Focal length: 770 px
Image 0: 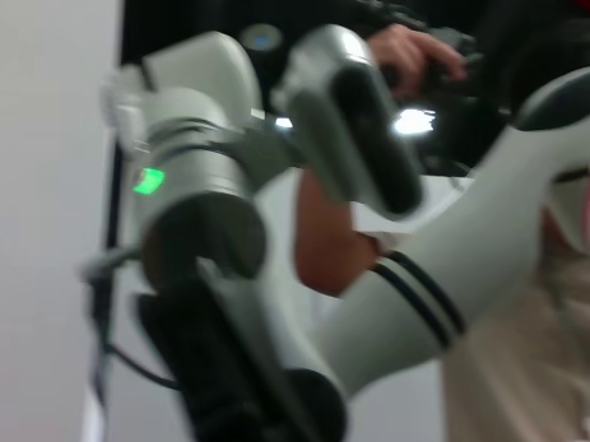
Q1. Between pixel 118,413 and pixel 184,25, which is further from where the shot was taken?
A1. pixel 184,25

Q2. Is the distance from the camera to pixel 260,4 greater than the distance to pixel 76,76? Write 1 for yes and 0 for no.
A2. 1

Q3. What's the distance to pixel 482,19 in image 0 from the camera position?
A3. 12.5 feet

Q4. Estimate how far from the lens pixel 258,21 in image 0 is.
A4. 12.1 feet

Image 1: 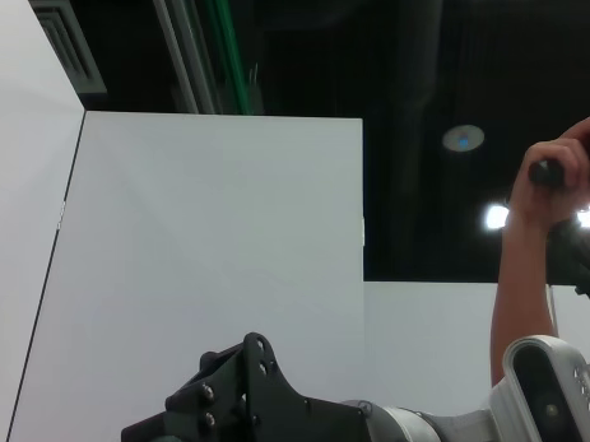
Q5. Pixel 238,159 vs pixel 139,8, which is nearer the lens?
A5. pixel 238,159

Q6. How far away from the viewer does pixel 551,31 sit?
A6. 10.2 feet

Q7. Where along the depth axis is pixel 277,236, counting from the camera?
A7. 3.2 feet

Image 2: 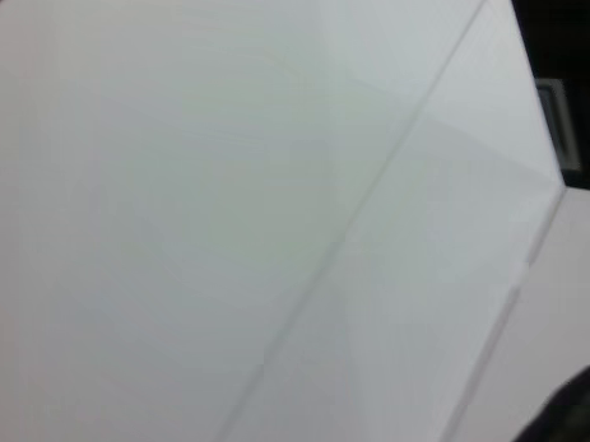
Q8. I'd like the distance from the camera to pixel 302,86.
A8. 2.2 feet

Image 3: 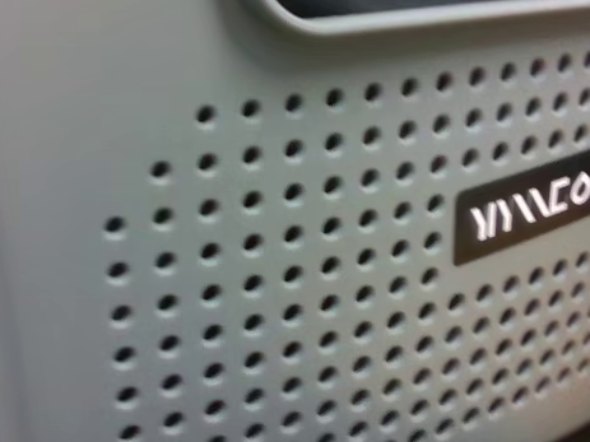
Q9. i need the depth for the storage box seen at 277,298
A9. 0.6 feet

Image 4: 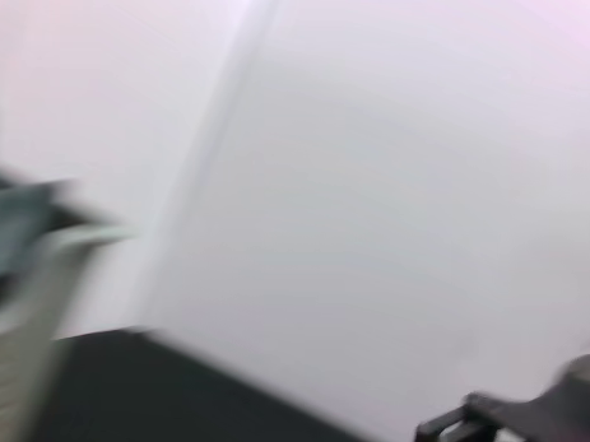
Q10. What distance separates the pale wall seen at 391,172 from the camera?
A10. 3.2 feet

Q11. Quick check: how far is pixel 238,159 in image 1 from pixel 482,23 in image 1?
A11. 7.4 feet

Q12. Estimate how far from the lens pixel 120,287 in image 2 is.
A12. 1.8 feet

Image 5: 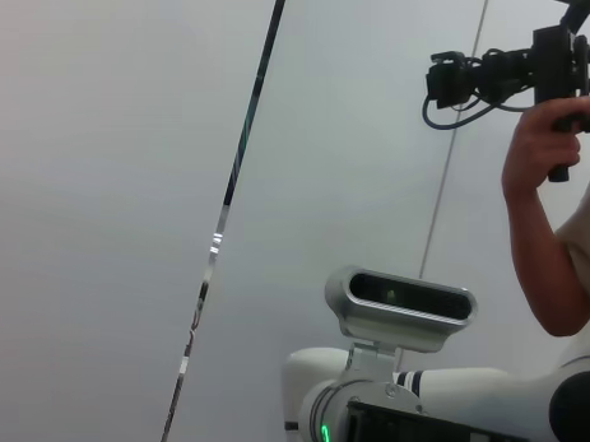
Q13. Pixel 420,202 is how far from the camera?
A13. 4.9 feet

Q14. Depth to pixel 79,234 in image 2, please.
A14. 1.7 feet

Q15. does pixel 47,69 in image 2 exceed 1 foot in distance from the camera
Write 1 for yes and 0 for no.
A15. 1

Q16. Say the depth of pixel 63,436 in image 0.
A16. 2.7 feet

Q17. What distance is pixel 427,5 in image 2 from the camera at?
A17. 2.7 feet

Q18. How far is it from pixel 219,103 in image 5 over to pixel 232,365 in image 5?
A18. 2.0 feet

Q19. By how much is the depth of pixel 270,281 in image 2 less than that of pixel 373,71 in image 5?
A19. 2.7 feet

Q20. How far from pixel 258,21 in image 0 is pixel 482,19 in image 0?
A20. 3.5 feet

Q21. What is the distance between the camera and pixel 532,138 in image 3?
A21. 0.7 feet

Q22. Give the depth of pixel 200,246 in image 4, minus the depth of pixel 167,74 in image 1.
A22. -6.1 feet

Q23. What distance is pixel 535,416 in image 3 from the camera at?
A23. 0.8 feet

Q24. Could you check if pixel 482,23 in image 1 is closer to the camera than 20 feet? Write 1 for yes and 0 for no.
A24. 1

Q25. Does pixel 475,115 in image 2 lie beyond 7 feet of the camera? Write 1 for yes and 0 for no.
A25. 0

